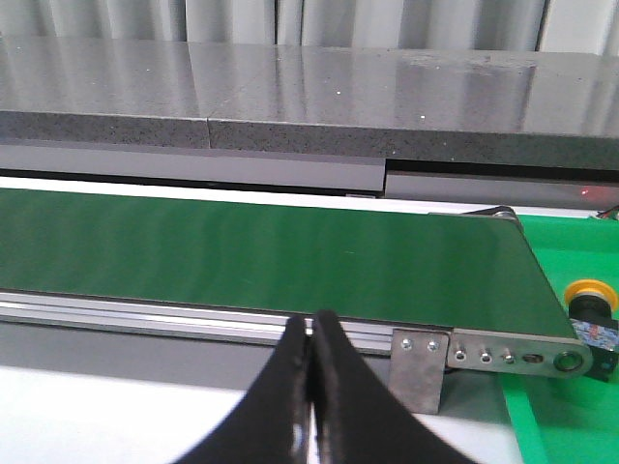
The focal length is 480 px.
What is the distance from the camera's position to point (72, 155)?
653mm

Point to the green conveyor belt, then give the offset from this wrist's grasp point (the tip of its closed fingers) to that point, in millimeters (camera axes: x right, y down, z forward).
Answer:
(261,251), offset (-37, -8, 247)

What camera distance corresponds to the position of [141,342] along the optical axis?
37.6 centimetres

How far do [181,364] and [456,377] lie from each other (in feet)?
0.660

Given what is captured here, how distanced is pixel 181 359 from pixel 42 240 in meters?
0.145

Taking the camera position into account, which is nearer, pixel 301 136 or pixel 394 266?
pixel 394 266

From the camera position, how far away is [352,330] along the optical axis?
0.298 meters

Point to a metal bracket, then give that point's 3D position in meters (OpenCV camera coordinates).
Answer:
(418, 365), at (0.070, 0.091, 0.300)

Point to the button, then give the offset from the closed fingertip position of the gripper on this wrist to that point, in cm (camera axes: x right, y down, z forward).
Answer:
(590, 317), offset (20.7, 4.0, 23.9)

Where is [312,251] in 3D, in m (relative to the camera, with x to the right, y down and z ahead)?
(0.005, 0.024, 0.364)

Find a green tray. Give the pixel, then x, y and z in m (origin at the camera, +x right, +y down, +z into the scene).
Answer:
(551, 425), at (0.157, 0.131, 0.307)

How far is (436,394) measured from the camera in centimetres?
30.9

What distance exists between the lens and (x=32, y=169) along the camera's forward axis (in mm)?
688

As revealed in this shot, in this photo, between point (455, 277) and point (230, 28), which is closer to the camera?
point (455, 277)

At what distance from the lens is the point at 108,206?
1.404 feet

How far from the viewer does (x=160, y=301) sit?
1.020 feet

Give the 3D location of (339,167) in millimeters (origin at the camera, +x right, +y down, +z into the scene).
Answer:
(42, -67, 600)

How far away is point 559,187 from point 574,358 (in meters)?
0.353

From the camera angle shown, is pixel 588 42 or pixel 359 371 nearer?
pixel 359 371

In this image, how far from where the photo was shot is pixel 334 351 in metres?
0.092

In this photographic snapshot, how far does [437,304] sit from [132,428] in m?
0.211
